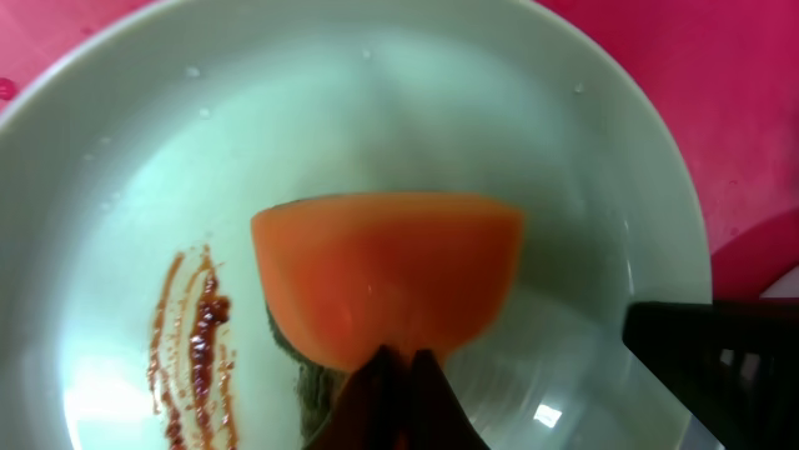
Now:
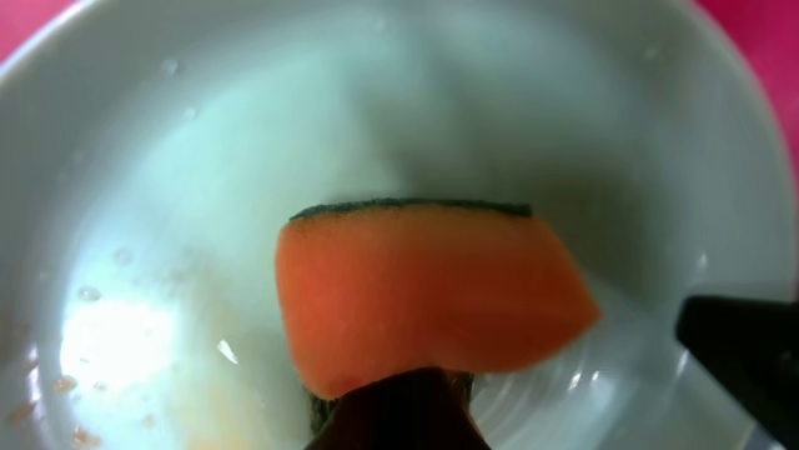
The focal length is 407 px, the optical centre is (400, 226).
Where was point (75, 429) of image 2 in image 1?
out of view
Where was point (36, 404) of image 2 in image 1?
out of view
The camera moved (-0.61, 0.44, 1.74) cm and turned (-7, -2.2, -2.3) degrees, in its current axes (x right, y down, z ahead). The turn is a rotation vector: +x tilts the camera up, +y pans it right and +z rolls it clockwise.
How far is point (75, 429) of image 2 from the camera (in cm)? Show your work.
Match in image 1: out of view, so can't triangulate
Depth by eye: about 9.4 cm
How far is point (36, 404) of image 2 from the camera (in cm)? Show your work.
Match in image 1: out of view, so can't triangulate
Depth by eye: about 9.1 cm
